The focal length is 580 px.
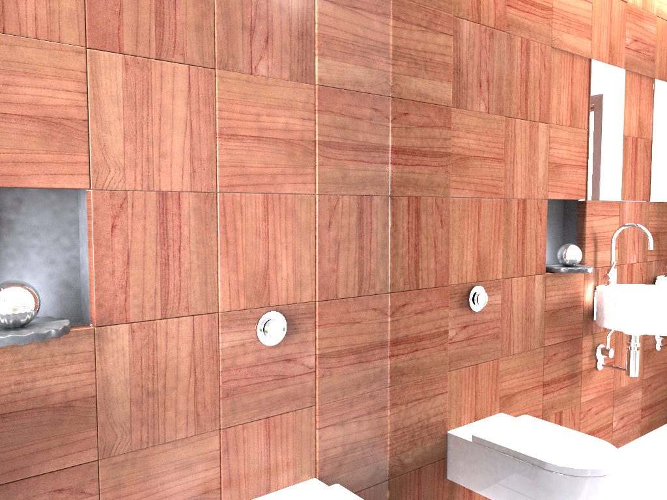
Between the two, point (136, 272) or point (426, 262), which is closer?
point (136, 272)

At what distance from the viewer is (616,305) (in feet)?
4.30

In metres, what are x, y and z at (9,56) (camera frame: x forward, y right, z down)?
(1.21, -0.68, -0.40)

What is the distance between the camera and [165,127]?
4.66ft

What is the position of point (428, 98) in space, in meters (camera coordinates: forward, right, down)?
(1.73, 0.28, -0.45)

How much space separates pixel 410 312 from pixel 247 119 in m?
0.78

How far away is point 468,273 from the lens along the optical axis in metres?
1.64

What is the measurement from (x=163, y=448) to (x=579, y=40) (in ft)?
4.65

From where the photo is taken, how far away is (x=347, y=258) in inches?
70.2

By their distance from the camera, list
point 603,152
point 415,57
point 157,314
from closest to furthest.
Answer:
point 603,152 → point 157,314 → point 415,57

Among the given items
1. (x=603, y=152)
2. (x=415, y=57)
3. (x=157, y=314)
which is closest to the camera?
(x=603, y=152)

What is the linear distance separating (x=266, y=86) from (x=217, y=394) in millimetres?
847

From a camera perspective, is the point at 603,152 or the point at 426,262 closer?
the point at 603,152

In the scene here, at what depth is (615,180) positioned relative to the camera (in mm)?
1299

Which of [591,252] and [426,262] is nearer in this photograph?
[591,252]

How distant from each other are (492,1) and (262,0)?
0.62m

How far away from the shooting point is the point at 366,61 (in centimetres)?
179

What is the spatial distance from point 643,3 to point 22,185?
139 centimetres

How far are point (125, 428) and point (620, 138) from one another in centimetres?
133

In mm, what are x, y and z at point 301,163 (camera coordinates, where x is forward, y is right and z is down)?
(1667, -91, -249)

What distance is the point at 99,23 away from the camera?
1.31 meters

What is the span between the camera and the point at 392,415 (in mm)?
1915

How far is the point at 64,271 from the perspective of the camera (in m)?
1.40
